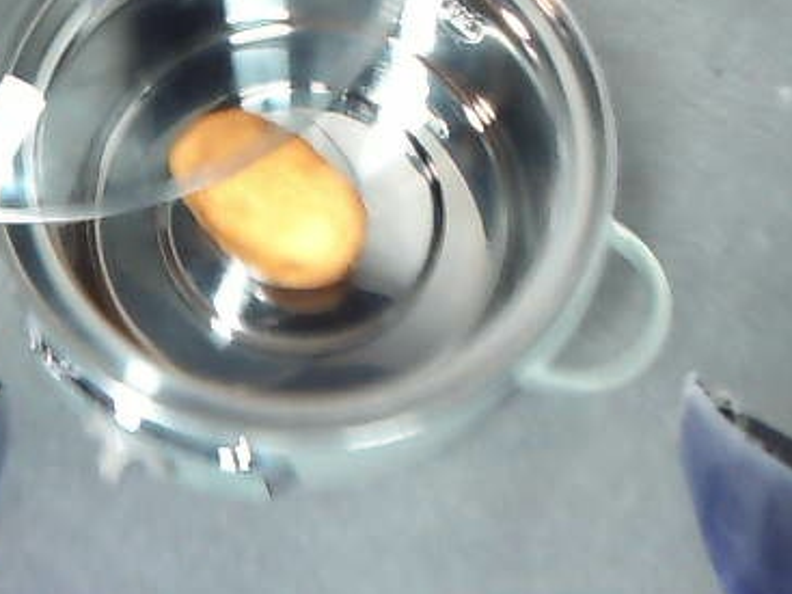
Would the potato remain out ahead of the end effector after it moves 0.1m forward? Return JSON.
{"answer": true}
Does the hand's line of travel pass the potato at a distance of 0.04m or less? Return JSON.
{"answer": false}
